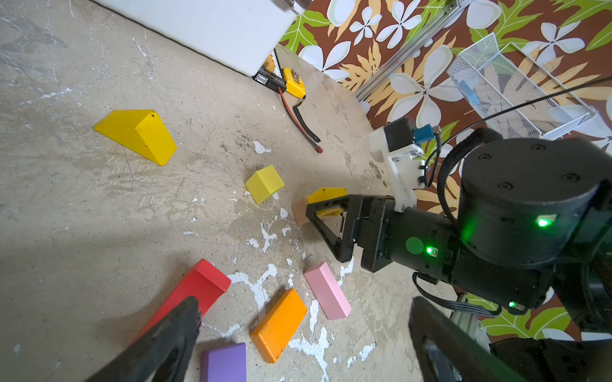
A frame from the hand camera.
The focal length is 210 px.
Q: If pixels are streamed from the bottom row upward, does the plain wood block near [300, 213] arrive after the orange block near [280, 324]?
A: yes
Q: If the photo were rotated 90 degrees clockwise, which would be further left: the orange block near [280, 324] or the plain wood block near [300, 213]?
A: the orange block
